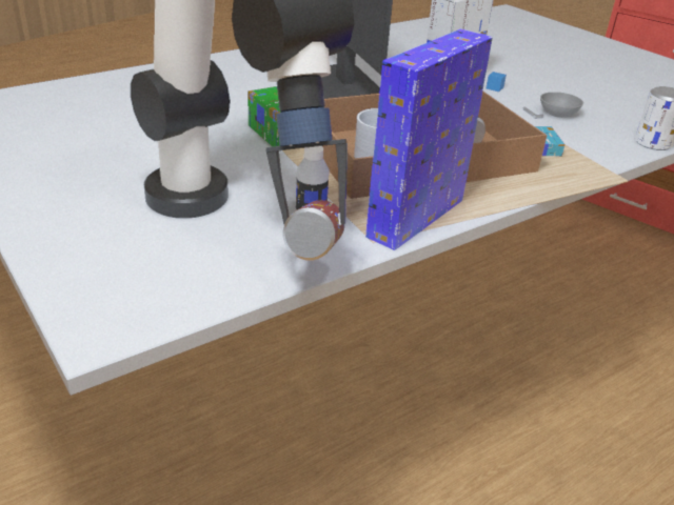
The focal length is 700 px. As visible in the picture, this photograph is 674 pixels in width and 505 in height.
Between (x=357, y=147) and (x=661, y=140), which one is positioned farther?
(x=661, y=140)

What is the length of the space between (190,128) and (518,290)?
4.616 feet

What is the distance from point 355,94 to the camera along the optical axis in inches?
62.04

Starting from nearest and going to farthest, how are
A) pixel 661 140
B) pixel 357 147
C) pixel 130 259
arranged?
pixel 130 259, pixel 357 147, pixel 661 140

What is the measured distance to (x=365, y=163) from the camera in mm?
1171

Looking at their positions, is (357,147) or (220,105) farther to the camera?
(357,147)

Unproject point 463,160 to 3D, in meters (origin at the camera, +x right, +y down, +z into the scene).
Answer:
(0.207, -0.151, 1.150)

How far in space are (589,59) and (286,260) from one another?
1.257 metres

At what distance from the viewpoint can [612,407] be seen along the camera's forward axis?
1796 millimetres

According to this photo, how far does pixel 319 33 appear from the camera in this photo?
2.796 feet

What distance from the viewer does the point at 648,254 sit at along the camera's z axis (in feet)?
7.888

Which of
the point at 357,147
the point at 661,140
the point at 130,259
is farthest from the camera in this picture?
the point at 661,140

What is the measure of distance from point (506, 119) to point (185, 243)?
27.45 inches

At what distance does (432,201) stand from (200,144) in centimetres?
37.7

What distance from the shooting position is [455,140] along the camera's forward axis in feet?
3.586

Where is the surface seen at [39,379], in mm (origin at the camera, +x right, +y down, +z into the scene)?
(-757, 323, 1745)

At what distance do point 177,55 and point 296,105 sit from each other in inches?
8.91

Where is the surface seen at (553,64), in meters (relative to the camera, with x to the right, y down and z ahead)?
(0.565, -0.491, 1.846)

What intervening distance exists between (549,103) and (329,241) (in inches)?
34.29

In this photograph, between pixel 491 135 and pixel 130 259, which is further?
pixel 491 135

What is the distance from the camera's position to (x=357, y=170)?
1.173 m

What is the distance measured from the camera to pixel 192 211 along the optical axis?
1.110 m

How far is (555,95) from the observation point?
1588 mm
